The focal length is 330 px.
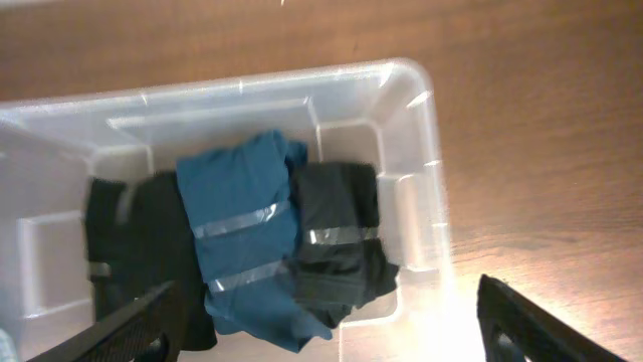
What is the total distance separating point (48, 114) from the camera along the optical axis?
26.9 cm

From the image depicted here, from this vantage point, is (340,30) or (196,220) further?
(340,30)

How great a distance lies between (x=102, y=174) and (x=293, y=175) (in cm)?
24.9

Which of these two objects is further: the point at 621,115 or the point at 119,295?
the point at 621,115

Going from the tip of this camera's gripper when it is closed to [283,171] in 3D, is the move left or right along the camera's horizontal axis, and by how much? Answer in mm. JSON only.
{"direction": "left", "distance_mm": 33}

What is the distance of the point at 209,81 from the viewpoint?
0.41 metres

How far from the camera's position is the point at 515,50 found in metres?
0.41

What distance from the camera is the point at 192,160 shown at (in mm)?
326

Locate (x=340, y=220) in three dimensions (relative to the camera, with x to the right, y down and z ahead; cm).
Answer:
(2.1, 4.0, 32.1)

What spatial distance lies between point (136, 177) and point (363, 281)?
294 millimetres

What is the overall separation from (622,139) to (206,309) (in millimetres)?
533

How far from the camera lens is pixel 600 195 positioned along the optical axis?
0.40 metres

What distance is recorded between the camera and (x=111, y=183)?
349 millimetres

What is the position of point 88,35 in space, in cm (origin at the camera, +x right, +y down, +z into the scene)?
(-29.3, -18.4, 41.2)

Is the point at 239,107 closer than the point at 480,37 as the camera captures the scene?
Yes

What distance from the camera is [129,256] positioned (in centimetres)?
33.0

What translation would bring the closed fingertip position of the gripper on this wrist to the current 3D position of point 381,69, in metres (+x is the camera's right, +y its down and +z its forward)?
(0.052, -0.125, 0.173)

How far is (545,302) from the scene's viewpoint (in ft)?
1.29

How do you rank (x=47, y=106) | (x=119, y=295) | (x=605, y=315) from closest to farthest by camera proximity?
(x=47, y=106), (x=119, y=295), (x=605, y=315)

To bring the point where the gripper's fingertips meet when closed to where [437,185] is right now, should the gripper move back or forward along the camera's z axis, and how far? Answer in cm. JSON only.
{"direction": "forward", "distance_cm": 17.1}

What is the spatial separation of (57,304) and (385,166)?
0.38 meters

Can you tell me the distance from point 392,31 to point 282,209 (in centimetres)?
26.9

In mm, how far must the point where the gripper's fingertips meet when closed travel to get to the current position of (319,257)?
227

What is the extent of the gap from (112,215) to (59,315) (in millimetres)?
106

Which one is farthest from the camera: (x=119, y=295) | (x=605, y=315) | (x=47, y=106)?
(x=605, y=315)

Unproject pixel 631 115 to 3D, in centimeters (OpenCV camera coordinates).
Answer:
(39.5, -8.2, 40.8)

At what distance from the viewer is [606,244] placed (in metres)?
0.40
